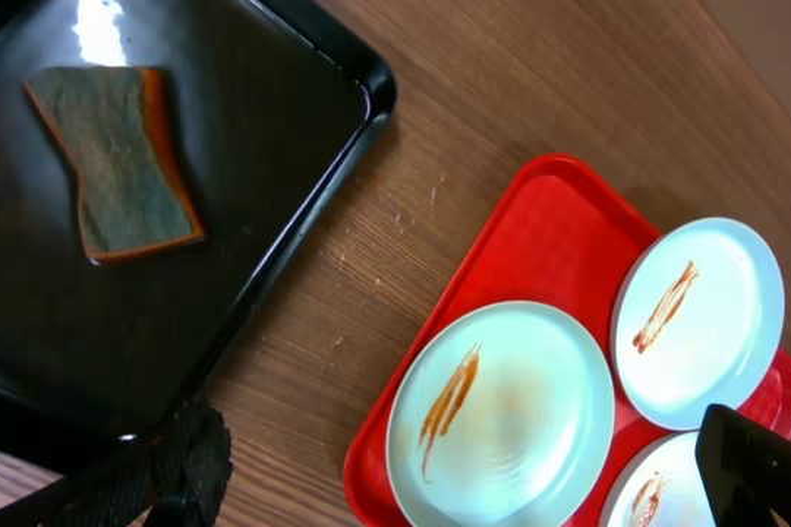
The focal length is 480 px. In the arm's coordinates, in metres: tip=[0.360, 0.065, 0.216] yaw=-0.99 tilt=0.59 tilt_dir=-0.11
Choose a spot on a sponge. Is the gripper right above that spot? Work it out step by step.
Sponge: at (117, 176)
Spot straight below the gripper: (322, 311)
Offset right in the picture ~ -0.102 m
Offset up in the picture ~ 0.074 m
Picture right, in the arm's axes = (cos(yaw), sin(yaw)) = (cos(-0.99), sin(-0.99)) = (0.549, -0.836)
Picture up, in the arm's axes = (-sin(yaw), cos(yaw)) = (0.836, 0.549)
Move = offset right * picture right + offset up * picture up = -0.102 * (0.549, -0.836) + 0.074 * (0.836, 0.549) = (0.006, 0.126) m
Goal = tip + move = (0.360, 0.065) + (0.006, 0.126) = (0.366, 0.191) m
Length of the move = sqrt(0.006**2 + 0.126**2) = 0.126 m
Lined up (within 0.02 m)? 0.126 >= 0.02, so no
